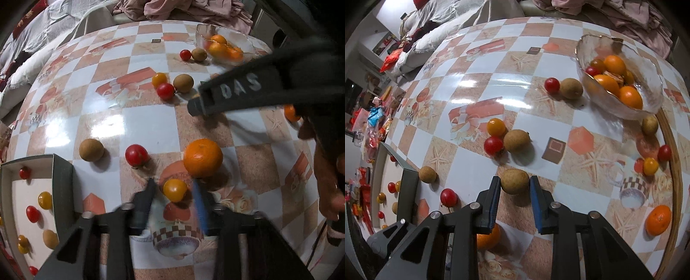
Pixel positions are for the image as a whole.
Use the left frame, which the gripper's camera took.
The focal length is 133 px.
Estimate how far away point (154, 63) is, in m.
0.191
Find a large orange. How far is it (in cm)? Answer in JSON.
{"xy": [202, 158], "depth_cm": 10.9}
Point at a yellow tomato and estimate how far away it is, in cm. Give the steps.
Position in the image: (174, 190)
Endpoints: (163, 184), (185, 195)
Apparent size = sqrt((185 - 163)^2 + (195 - 184)^2) = 25 px
Actual size ≈ 2.2 cm
Distance from the camera = focal length * actual size / apparent size = 133 * 2.2 / 25 = 11.7 cm
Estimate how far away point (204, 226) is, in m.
0.063
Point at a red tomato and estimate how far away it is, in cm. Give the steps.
Position in the image: (136, 154)
Endpoints: (129, 145), (143, 165)
Apparent size = sqrt((143 - 129)^2 + (165 - 145)^2) = 24 px
Actual size ≈ 2.3 cm
Distance from the camera = focal length * actual size / apparent size = 133 * 2.3 / 24 = 12.7 cm
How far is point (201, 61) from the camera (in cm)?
20.2
